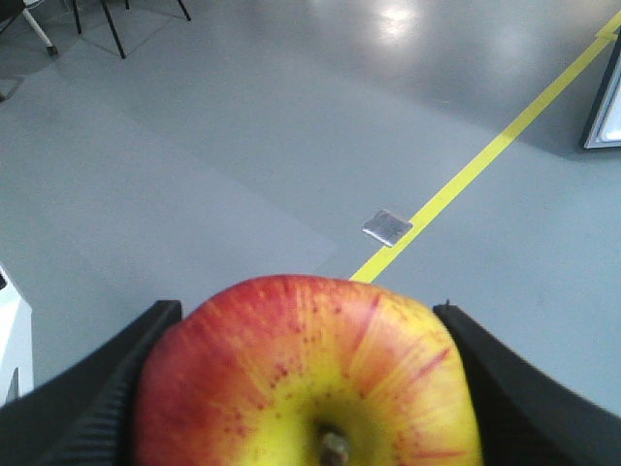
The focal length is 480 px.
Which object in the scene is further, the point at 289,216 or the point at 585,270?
the point at 289,216

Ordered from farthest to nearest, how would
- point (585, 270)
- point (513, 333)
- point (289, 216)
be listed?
point (289, 216)
point (585, 270)
point (513, 333)

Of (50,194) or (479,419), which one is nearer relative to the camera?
(479,419)

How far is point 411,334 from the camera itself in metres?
0.094

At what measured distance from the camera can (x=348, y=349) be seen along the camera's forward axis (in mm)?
90

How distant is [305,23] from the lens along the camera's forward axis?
8.500 feet

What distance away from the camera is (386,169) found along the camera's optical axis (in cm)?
170.7

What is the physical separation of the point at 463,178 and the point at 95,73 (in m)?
1.894

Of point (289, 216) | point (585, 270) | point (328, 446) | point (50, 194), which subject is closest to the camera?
point (328, 446)

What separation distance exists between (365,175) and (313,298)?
1.624 meters

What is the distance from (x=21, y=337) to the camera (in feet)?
1.778

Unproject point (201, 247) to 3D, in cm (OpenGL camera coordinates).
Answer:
(-35.1, -9.7, -154.3)

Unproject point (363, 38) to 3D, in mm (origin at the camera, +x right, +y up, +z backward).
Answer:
(265, 894, -2410)

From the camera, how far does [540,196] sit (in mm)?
1535

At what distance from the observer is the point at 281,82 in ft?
7.208

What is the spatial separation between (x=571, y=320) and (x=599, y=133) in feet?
2.166

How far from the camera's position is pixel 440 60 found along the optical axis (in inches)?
85.75

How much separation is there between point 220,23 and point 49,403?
288.7 centimetres

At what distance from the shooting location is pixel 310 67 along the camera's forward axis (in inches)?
88.99

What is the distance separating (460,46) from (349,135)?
818 millimetres

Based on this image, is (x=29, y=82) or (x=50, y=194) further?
(x=29, y=82)

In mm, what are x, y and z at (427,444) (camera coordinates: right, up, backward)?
(21, -40, -85)

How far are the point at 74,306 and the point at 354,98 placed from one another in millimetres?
1323
